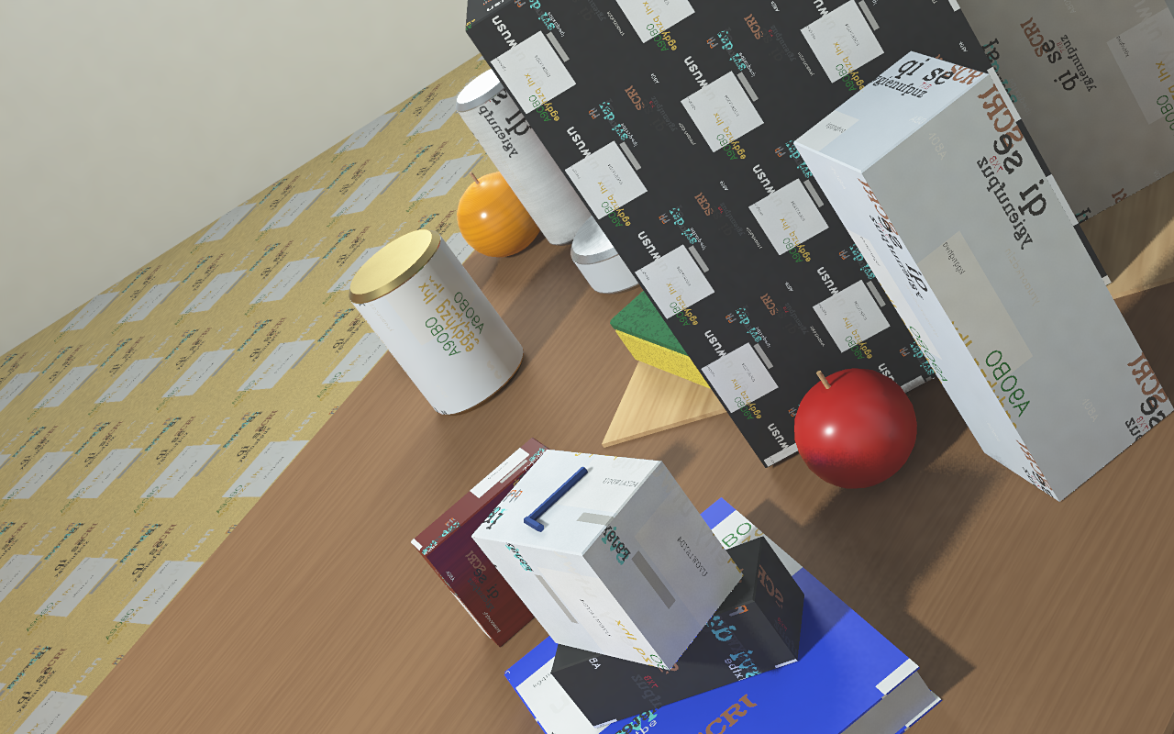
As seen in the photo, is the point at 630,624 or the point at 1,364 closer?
the point at 630,624

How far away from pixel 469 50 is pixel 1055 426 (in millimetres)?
3781

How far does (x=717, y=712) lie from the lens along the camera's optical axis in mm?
861

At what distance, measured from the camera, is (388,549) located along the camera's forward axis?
121.3 cm

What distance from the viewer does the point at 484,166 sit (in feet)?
12.769

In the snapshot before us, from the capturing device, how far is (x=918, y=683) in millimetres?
814

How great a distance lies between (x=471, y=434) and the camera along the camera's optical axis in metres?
1.274

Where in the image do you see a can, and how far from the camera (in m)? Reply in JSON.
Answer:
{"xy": [522, 159], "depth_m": 1.391}

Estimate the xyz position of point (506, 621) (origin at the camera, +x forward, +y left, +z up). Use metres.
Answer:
(1.045, 0.044, -0.138)

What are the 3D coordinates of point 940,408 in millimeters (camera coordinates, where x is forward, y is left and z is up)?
(990, -182, -21)

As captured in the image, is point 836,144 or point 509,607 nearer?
point 836,144

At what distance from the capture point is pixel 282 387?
356.6 centimetres

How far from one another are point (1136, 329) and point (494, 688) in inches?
14.87

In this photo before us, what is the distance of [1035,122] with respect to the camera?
3.340ft

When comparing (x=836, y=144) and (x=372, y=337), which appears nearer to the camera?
(x=836, y=144)

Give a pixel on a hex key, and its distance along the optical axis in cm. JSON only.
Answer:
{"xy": [553, 500], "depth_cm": 84.7}

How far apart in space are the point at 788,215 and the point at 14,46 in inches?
150.96

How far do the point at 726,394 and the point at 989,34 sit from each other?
0.230 metres

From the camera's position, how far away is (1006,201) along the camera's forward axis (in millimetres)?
821
